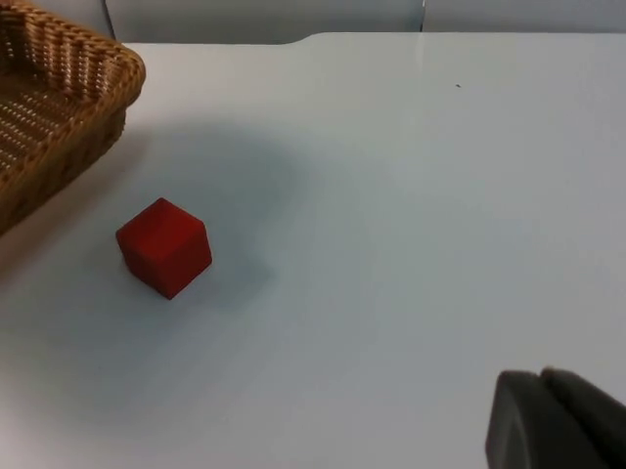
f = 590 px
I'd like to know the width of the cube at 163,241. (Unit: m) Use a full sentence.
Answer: In reality, the cube at 163,241 is 0.07 meters wide.
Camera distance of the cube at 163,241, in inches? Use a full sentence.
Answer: In this image, the depth of the cube at 163,241 is roughly 18 inches.
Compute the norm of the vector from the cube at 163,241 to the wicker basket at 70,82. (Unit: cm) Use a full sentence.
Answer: The cube at 163,241 and the wicker basket at 70,82 are 23 centimeters apart.
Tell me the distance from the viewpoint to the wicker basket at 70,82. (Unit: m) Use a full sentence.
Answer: Relative to the camera, the wicker basket at 70,82 sits at a depth of 0.58 meters.
